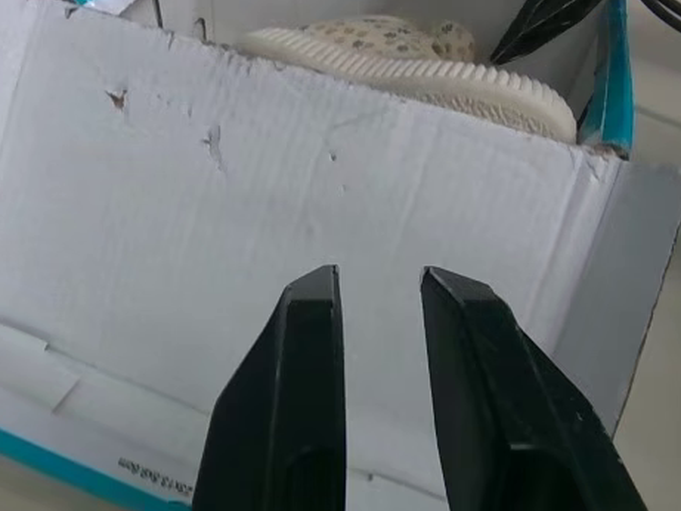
The surface at (585, 5) nearer to the lens than the surface at (175, 296)? Return a boolean.
false
i need the depth for the surface at (331, 46)
Tell me briefly.
Roughly 23 cm.
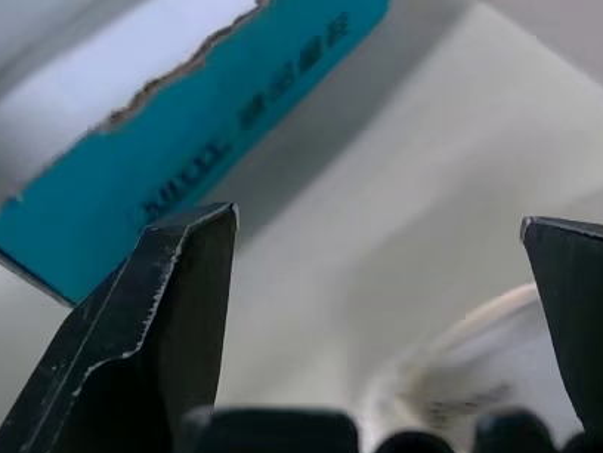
The surface at (315, 159) nearer to the lens than the surface at (5, 247)? Return a boolean.
false
i need the depth for the surface at (151, 231)
Tell me briefly.
Roughly 8 cm.
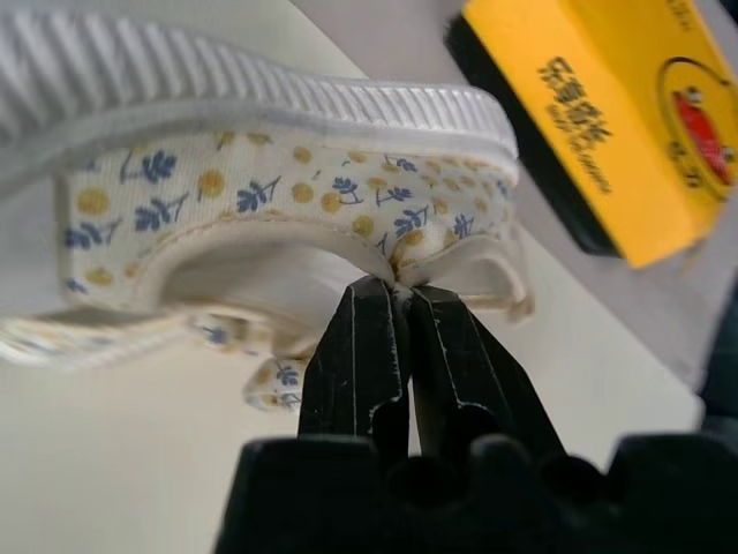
The surface at (99, 44) nearer to the lens than the surface at (619, 95)? Return a boolean.
true
i need the depth for the surface at (427, 268)
Tell me briefly.
Roughly 11 cm.
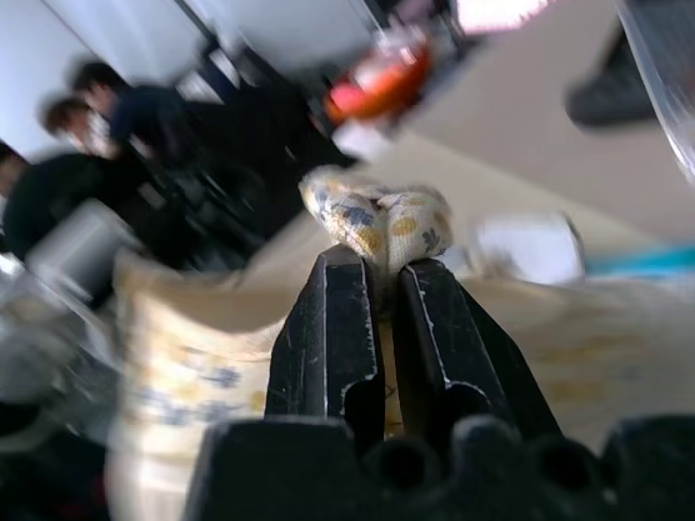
The surface at (400, 215) nearer to the lens than the surface at (340, 385)? Return a boolean.
false
i need the depth for the surface at (516, 352)
Tell me briefly.
Roughly 7 cm.
